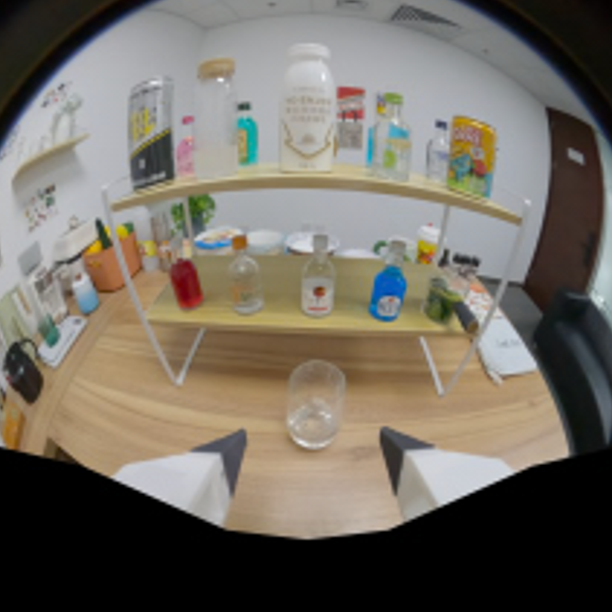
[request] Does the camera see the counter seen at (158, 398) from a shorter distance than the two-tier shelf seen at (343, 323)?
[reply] No
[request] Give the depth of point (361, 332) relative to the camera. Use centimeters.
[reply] 29.7 cm
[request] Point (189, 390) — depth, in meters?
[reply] 0.394 m
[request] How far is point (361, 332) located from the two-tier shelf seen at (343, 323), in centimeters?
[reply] 2.4 cm
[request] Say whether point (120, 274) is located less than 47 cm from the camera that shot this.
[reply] No
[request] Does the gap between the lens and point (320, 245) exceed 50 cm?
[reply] No
